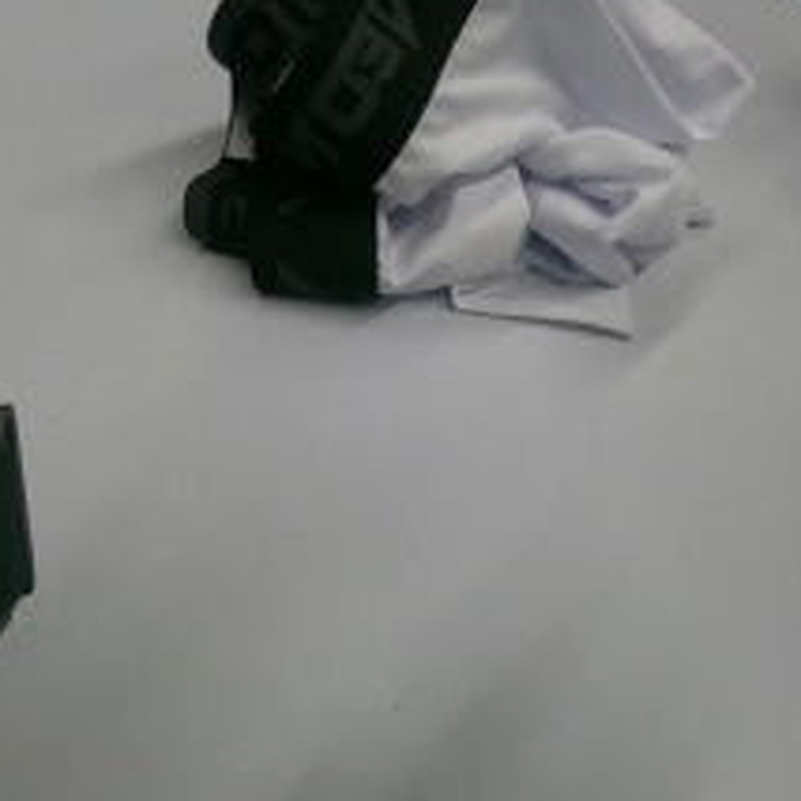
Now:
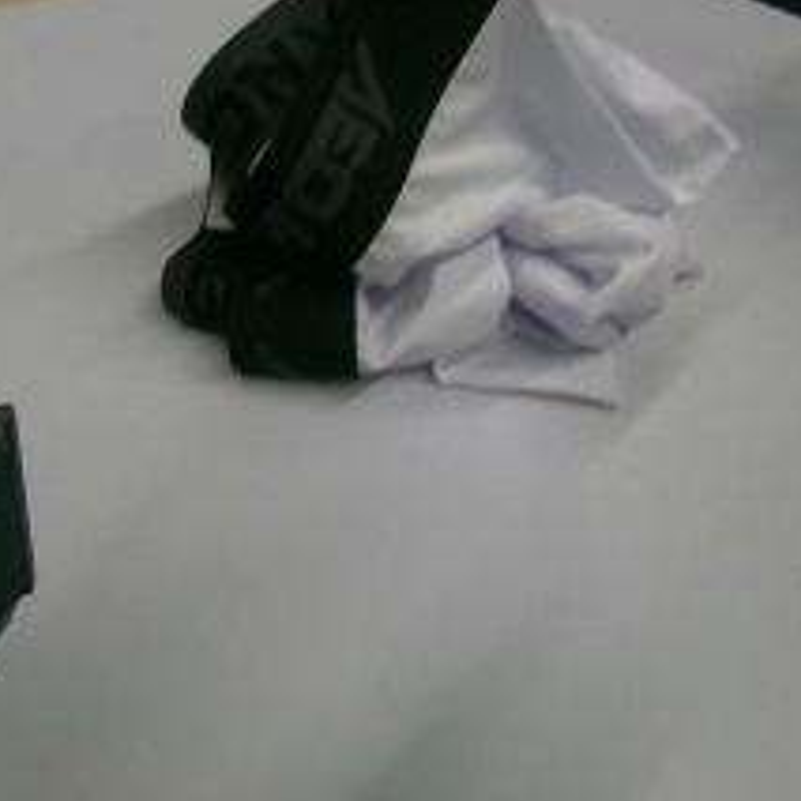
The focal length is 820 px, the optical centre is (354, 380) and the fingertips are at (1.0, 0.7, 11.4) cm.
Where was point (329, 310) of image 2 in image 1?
[350, 229]
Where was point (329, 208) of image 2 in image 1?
[354, 122]
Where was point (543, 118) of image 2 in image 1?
[564, 52]
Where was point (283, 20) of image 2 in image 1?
out of view
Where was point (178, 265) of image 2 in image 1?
[200, 187]
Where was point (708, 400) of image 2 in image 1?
[721, 336]
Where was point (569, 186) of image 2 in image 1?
[588, 121]
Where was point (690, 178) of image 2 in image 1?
[707, 117]
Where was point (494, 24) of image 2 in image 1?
out of view
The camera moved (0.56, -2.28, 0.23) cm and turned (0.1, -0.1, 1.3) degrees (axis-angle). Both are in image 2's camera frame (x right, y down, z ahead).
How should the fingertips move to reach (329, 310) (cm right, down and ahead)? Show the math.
In image 1: (350, 229)
Lens distortion: small
With the camera's turn undone = (350, 229) rotated by (-0.1, 0.1, -1.3) degrees = (348, 231)
Shift in y = 231 − 310 = -79 px
Pixels from centre = 231 − 380 = -149 px
Depth = (focal length × move down − pixels from centre × move ahead) ÷ shift = (820 × (-2.28) − (-149) × 0.23) ÷ (-79) = (-1869.6 − (-34.27)) ÷ (-79) = -1835.33 ÷ (-79) = 23.2 cm
Right of the camera = (x − centre x) × depth ÷ focal length = (329 − 354) × 23.2 ÷ 820 = -0.7 cm
Down from the camera = (y − centre y) × depth ÷ focal length = (310 − 380) × 23.2 ÷ 820 = -2.0 cm
From the fingertips = (right, down, depth) − fingertips = (-0.7, -2.0, 23.2) − (1.0, 0.7, 11.4) = (-1.7, -2.7, 11.8) cm
Would closing now pinch that exact spot? no
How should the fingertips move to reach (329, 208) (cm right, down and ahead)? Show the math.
In image 1: (354, 122)
Lens distortion: small
With the camera's turn undone = (354, 122) rotated by (-0.1, 0.1, -1.3) degrees = (350, 124)
Shift in y = 124 − 208 = -84 px
Pixels from centre = 124 − 380 = -256 px
Depth = (focal length × move down − pixels from centre × move ahead) ÷ shift = (820 × (-2.28) − (-256) × 0.23) ÷ (-84) = (-1869.6 − (-58.88)) ÷ (-84) = -1810.72 ÷ (-84) = 21.6 cm
Right of the camera = (x − centre x) × depth ÷ focal length = (329 − 354) × 21.6 ÷ 820 = -0.7 cm
Down from the camera = (y − centre y) × depth ÷ focal length = (208 − 380) × 21.6 ÷ 820 = -4.5 cm
From the fingertips = (right, down, depth) − fingertips = (-0.7, -4.5, 21.6) − (1.0, 0.7, 11.4) = (-1.7, -5.2, 10.2) cm
Would closing now pinch that exact spot? no
